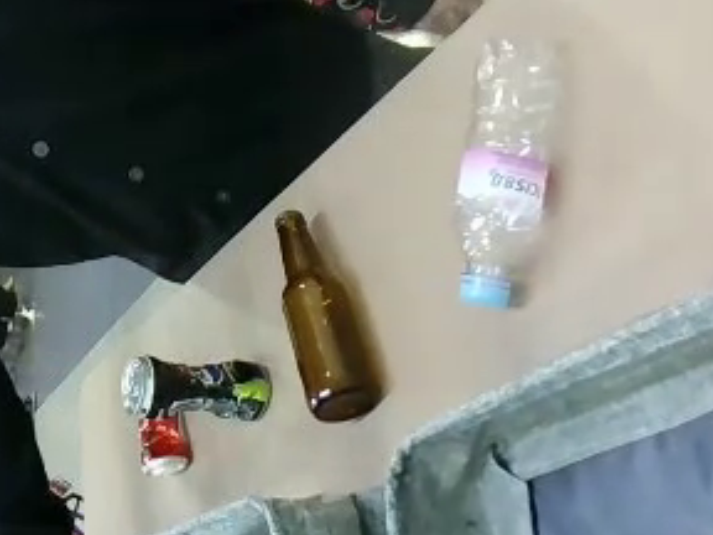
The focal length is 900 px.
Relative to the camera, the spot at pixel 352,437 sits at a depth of 0.71 m.
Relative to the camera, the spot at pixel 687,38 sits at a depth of 0.49 m.
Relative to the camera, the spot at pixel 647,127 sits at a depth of 0.51 m.
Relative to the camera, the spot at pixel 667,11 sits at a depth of 0.51 m.
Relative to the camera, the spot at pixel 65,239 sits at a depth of 0.90 m.
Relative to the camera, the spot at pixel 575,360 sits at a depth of 0.43 m.
